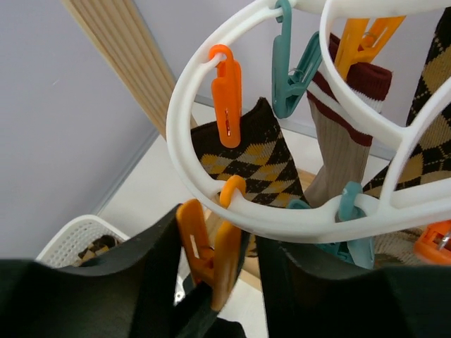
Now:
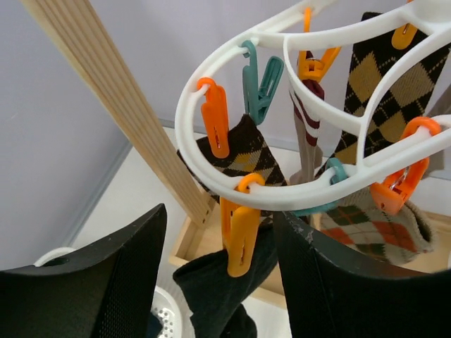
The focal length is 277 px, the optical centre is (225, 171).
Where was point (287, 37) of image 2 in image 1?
[330, 0]
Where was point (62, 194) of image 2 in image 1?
[96, 164]
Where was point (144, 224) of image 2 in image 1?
on the gripper
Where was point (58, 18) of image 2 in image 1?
out of view
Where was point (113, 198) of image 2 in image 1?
[143, 174]
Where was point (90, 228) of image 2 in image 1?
[118, 200]
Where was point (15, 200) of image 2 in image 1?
[51, 165]
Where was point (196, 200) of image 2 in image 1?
hidden
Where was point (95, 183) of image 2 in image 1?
[128, 156]
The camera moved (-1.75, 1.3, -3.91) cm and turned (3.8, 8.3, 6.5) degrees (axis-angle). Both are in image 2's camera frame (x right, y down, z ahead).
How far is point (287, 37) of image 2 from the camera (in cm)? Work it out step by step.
Match in image 1: (330, 0)
Lens distortion: small
With the camera's turn undone = (330, 0) rotated by (-3.8, -8.3, -6.5) degrees = (266, 22)
Shift in x = 266 - 287 = -21 px
Pixels from centre = 266 - 225 = 41 px
Depth = (focal length × move right - pixels from centre × move ahead) / shift = (277 × (-1.75) - 41 × (-3.91)) / (-21) = (-484.75 - (-160.31)) / (-21) = -324.44 / (-21) = 15.4 cm
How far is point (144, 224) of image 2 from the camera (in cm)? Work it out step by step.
Match in image 1: it moves with the camera, so can't triangulate
Depth by eye ≈ 11.0 cm
